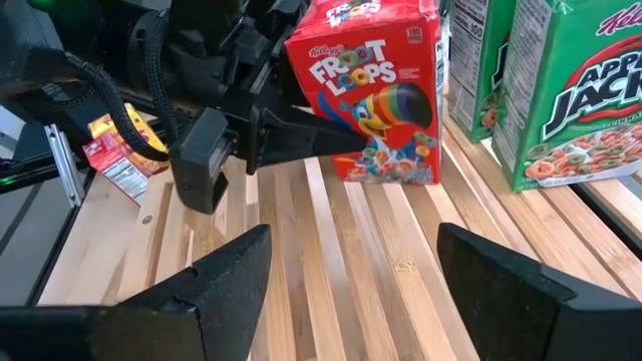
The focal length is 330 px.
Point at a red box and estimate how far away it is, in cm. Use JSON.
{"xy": [364, 44], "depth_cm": 16.2}
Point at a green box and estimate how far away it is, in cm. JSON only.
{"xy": [567, 136], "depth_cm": 17.4}
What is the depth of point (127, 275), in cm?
24.2
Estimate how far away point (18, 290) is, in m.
0.491
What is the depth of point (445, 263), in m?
0.099
